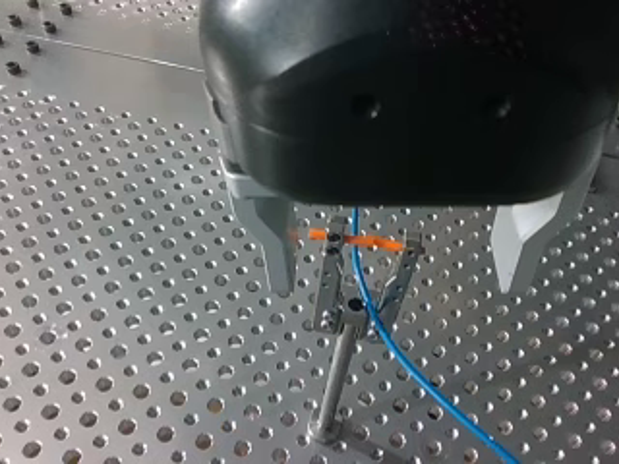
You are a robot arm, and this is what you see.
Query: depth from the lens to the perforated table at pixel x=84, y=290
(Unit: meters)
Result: About 0.360 meters.
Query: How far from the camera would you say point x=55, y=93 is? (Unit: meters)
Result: That's 0.470 meters.
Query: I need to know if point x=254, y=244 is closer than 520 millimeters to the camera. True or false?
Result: true
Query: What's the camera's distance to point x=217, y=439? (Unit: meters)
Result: Estimated at 0.309 meters.
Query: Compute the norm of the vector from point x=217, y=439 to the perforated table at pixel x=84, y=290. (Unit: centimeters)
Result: They're about 12.4 centimeters apart.
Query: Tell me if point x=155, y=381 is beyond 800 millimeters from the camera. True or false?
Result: false
